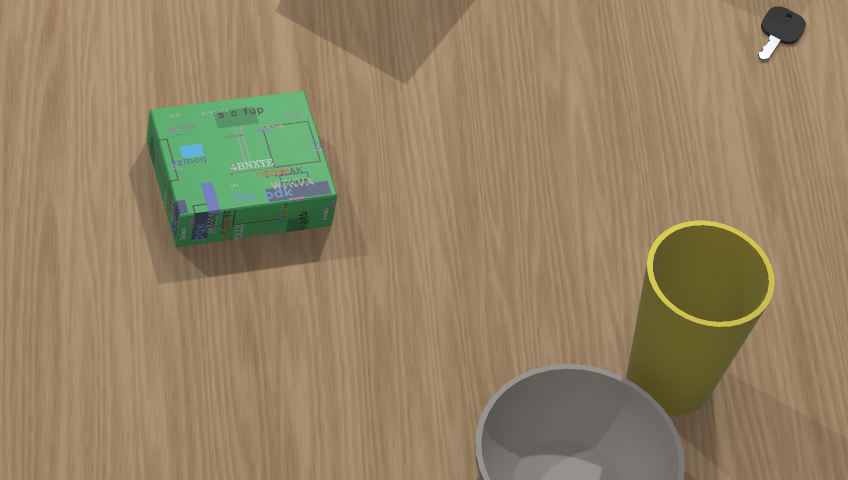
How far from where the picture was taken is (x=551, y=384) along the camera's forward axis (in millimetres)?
1481

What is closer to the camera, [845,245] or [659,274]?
[659,274]

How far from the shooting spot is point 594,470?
58.35 inches

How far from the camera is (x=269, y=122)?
1555 mm

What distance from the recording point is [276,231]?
154.5 centimetres

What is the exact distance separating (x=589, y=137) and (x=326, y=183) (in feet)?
0.563

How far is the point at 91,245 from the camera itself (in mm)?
1525

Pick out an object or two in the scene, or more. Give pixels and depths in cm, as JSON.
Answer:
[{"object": "cup", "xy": [704, 289], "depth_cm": 150.2}]

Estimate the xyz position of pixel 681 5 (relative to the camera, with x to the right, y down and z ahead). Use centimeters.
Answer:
(15.3, -13.9, 169.0)

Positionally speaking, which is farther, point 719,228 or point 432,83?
point 432,83

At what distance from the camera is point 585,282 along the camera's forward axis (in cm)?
155.9

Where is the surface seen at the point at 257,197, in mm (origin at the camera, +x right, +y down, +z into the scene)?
(-89, -23, 1524)

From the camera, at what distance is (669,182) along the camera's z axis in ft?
5.279

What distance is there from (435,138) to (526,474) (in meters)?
0.225

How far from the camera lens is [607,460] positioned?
1.487 m

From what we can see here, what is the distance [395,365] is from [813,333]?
9.27 inches

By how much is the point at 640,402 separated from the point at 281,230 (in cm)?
22.1
